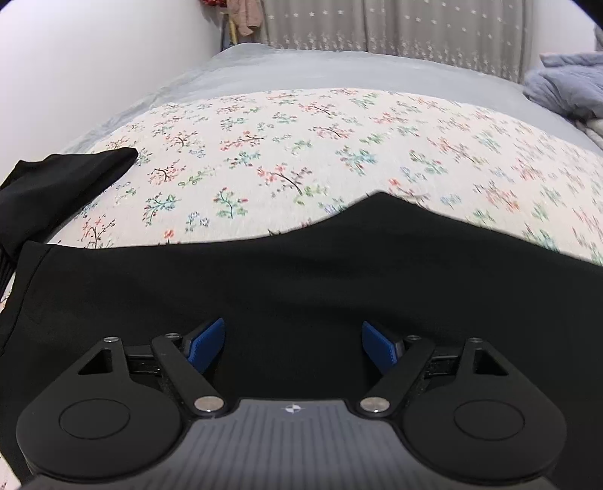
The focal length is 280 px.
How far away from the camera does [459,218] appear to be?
201mm

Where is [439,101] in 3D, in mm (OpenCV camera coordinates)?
(272, -289, 406)

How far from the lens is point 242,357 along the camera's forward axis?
137 mm

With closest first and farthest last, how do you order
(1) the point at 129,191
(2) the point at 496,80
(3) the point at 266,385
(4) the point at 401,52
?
(3) the point at 266,385 → (1) the point at 129,191 → (2) the point at 496,80 → (4) the point at 401,52

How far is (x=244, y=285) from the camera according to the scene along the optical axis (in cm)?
16.4

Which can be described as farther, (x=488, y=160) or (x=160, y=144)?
(x=160, y=144)

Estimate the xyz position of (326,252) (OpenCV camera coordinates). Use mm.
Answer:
(22, -4, 173)

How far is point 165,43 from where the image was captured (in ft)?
4.068

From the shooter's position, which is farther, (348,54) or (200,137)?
(348,54)

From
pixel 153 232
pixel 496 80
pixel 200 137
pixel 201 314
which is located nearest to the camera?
pixel 201 314

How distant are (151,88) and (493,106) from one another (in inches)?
65.78

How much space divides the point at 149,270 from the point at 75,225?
17.9 cm

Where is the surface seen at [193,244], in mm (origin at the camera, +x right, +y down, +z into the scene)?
(-70, -10, 191)

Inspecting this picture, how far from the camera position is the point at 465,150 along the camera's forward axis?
276 mm

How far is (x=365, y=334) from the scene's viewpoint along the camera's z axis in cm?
12.8

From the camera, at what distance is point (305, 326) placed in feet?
0.477

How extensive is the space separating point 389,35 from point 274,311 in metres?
2.155

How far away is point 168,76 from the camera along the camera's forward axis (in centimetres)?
137.8

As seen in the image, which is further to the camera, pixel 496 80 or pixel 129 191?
pixel 496 80

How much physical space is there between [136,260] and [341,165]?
205 mm

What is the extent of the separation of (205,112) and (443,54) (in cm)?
198.7

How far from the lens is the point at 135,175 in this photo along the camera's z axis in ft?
1.030

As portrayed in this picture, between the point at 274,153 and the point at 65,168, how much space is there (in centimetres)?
32.3
